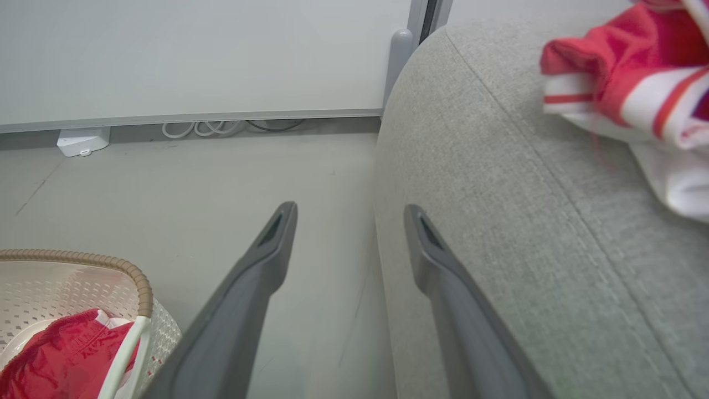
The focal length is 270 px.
1. How do the point at (400, 137) and the point at (516, 127) compare, which is closer to the camera? Tell me briefly.
Should be the point at (516, 127).
2. Camera-to-point at (535, 250) range? Tell me briefly.
Close to 4.2 in.
3. Could you estimate how far the point at (99, 234) is from the camera? Tell me briefly.
The depth is 18.0 in.
4. Along the camera's optical axis, how much farther is the point at (372, 133) than the point at (335, 295)? Tell me briefly.
That's about 10.7 in.
5. What's the camera's distance to the point at (433, 108)? Tell me briefly.
It's roughly 7.7 in from the lens.
